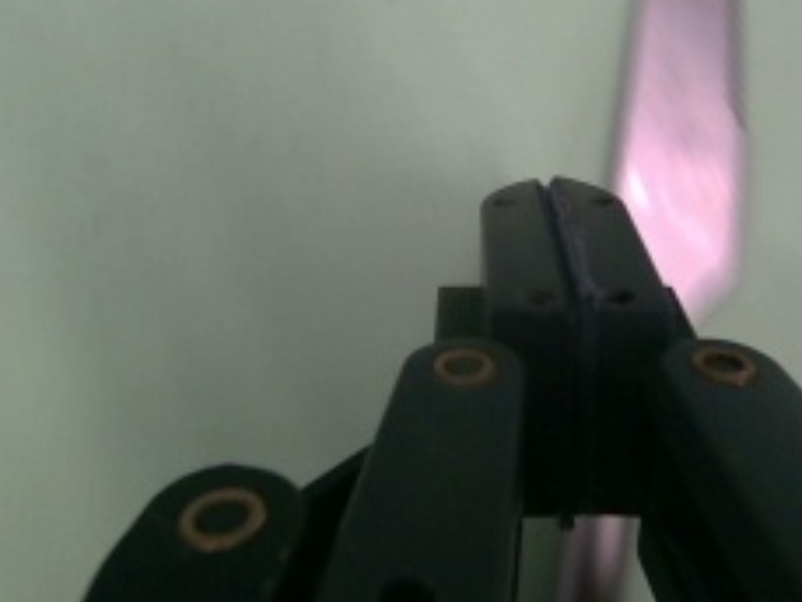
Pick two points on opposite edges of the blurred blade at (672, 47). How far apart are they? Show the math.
True size ≈ 1.8 cm
Edges: (633, 46), (738, 50)
Size in pixels = √((738 − 633)² + (50 − 46)²) = 105 px
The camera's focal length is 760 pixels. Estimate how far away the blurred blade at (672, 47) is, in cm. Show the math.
Distance = focal length × true size / size in pixels = 760 × 1.8 / 105 = 13.0 cm
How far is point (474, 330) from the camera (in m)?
0.08
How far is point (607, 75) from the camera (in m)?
0.13
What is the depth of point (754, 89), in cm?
12.9
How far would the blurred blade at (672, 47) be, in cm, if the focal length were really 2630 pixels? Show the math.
Distance = focal length × true size / size in pixels = 2630 × 1.8 / 105 = 45.1 cm
